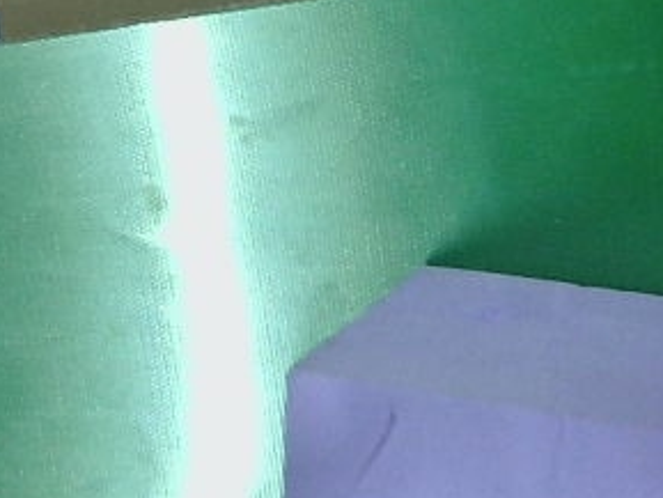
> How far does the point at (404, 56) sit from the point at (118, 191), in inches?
Estimated: 2.6 inches.
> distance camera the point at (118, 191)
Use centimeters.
Estimated at 21.3 centimeters.
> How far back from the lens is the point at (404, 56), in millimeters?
I'd say 185 millimeters.
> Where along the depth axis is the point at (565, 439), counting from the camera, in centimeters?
Depth: 13.2 centimeters.
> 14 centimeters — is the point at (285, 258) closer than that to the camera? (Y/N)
N
